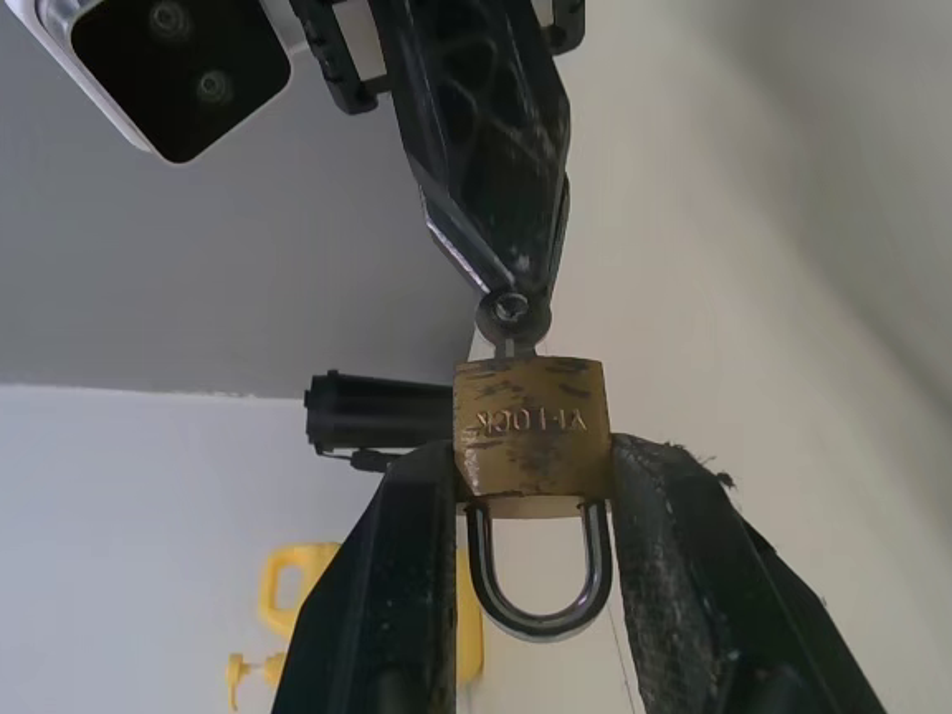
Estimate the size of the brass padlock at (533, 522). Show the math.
True span: about 4.2 cm
Endpoints: (531, 356), (535, 638)
Apparent span = sqrt((535 - 531)^2 + (638 - 356)^2) = 282 px
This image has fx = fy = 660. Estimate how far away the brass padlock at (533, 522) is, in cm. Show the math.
Distance = focal length * true span / apparent span = 660 * 4.2 / 282 = 9.8 cm
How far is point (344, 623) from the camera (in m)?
0.06
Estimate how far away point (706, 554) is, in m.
0.07
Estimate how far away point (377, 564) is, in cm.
6.8
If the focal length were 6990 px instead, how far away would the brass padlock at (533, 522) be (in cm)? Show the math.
Distance = focal length * true span / apparent span = 6990 * 4.2 / 282 = 104.1 cm
